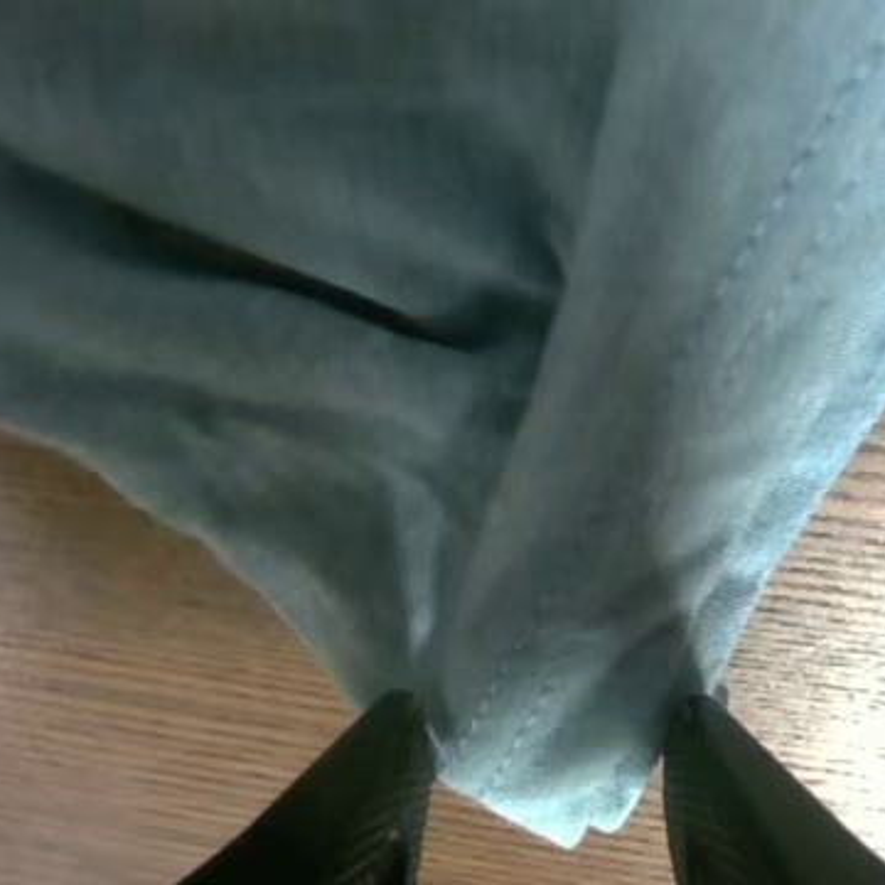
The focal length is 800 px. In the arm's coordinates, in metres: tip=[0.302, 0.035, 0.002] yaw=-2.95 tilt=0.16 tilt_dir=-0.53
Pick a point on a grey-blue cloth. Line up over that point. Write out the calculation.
Grey-blue cloth: at (460, 283)
Going straight down, the gripper lands at: (545, 717)
Gap right in the image ≈ -0.010 m
Gap up in the image ≈ 0.051 m
Image right, in the arm's axes = (cos(yaw), sin(yaw)) = (cos(-2.95), sin(-2.95)) = (-0.982, -0.190)
Image up, in the arm's axes = (-sin(yaw), cos(yaw)) = (0.190, -0.982)
Move = gap right × image right + gap up × image up = -0.010 × (-0.982, -0.190) + 0.051 × (0.190, -0.982) = (0.020, -0.048) m
Target = tip + move = (0.302, 0.035) + (0.020, -0.048) = (0.322, -0.013) m
Length of the move = √(0.020² + (-0.048)²) = 0.052 m
Already lined up (within 0.02 m)? 0.052 ≥ 0.02, so no
